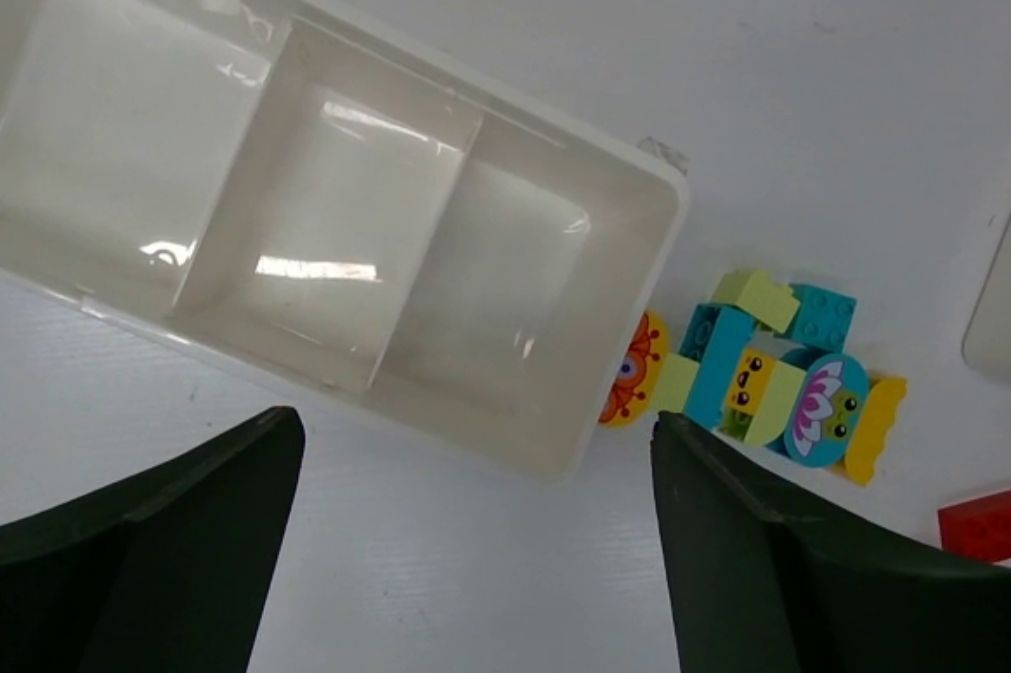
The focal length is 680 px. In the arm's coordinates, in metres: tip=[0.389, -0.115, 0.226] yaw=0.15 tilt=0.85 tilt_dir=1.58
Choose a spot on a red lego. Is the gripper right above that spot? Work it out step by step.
Red lego: pixel (991, 529)
Spot straight below the gripper: (422, 362)
Offset right in the image ≈ 0.329 m
Offset up in the image ≈ -0.098 m
Image right, in the arm's axes = (cos(yaw), sin(yaw)) = (cos(0.15), sin(0.15)) = (0.989, 0.149)
Image up, in the arm's axes = (-sin(yaw), cos(yaw)) = (-0.149, 0.989)
Move = offset right × image right + offset up × image up = 0.329 × (0.989, 0.149) + (-0.098) × (-0.149, 0.989) = (0.340, -0.048) m
Target = tip + move = (0.389, -0.115) + (0.340, -0.048) = (0.729, -0.163) m
Length of the move = √(0.340² + (-0.048)²) = 0.343 m
Lined up (within 0.02 m)? 0.343 ≥ 0.02, so no
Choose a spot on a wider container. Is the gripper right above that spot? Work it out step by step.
Wider container: pixel (186, 144)
Spot straight below the gripper: (422, 362)
Offset right in the image ≈ -0.116 m
Offset up in the image ≈ 0.108 m
Image right, in the arm's axes = (cos(yaw), sin(yaw)) = (cos(0.15), sin(0.15)) = (0.989, 0.149)
Image up, in the arm's axes = (-sin(yaw), cos(yaw)) = (-0.149, 0.989)
Move = offset right × image right + offset up × image up = -0.116 × (0.989, 0.149) + 0.108 × (-0.149, 0.989) = (-0.131, 0.090) m
Target = tip + move = (0.389, -0.115) + (-0.131, 0.090) = (0.258, -0.025) m
Length of the move = √((-0.131)² + 0.090²) = 0.159 m
Lined up (within 0.02 m)? 0.159 ≥ 0.02, so no
